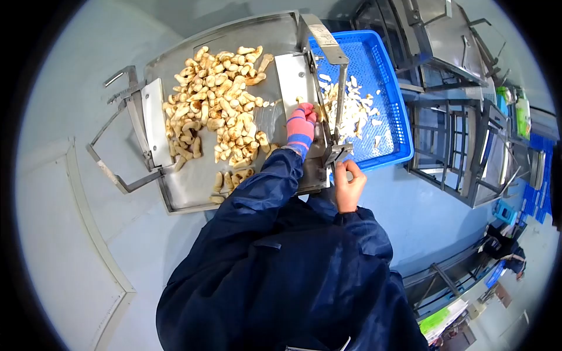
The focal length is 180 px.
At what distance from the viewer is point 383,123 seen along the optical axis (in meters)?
0.699

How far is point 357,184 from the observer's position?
33.1cm

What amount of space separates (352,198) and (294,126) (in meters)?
0.211

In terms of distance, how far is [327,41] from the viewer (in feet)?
0.667

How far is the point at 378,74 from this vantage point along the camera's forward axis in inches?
24.53

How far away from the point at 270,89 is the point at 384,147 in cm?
56.0

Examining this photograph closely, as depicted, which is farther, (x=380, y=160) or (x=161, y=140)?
(x=380, y=160)

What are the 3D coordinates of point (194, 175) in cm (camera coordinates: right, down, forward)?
(-31.8, -3.6, 53.6)

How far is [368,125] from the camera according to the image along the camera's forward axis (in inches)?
27.64

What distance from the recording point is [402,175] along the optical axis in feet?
4.568

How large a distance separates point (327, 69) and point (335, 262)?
2.393ft

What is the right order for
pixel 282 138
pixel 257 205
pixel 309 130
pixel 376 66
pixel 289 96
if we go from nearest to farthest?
pixel 257 205 → pixel 309 130 → pixel 289 96 → pixel 282 138 → pixel 376 66

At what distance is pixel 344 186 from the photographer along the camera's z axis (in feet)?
1.082

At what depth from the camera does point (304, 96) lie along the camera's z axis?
449 mm

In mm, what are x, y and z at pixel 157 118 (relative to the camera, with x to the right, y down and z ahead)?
(-435, -221, 438)

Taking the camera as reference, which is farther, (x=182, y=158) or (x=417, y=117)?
(x=417, y=117)

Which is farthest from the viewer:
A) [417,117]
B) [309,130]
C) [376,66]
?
[417,117]

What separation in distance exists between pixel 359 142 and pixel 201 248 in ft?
2.351

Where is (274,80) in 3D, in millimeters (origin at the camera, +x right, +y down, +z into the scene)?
(-46, -301, 447)

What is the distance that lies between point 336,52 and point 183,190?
0.594m

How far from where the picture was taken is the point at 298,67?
423 millimetres

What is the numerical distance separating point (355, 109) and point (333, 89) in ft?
0.405

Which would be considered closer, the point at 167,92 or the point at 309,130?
the point at 309,130
